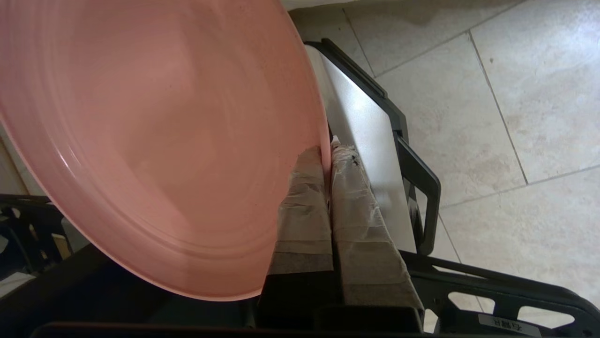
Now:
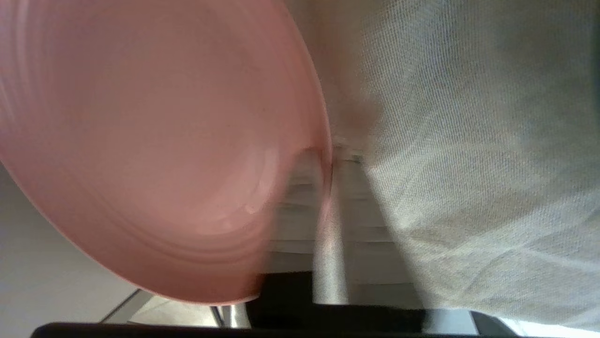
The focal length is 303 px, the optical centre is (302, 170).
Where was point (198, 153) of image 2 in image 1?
out of view
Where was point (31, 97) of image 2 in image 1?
out of view
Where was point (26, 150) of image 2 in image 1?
out of view
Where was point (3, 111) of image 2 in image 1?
out of view
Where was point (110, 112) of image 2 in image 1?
out of view
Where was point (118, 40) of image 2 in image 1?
out of view
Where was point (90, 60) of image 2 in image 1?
out of view
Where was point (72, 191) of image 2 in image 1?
out of view
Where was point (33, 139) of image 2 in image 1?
out of view
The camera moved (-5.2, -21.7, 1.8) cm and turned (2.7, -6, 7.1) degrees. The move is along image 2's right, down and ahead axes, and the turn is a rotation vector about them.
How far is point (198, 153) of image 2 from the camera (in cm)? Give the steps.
In image 1: out of view, so can't triangulate
Depth ≈ 18.1 cm
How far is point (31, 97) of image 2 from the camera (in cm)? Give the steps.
In image 1: out of view, so can't triangulate
Depth ≈ 16.7 cm
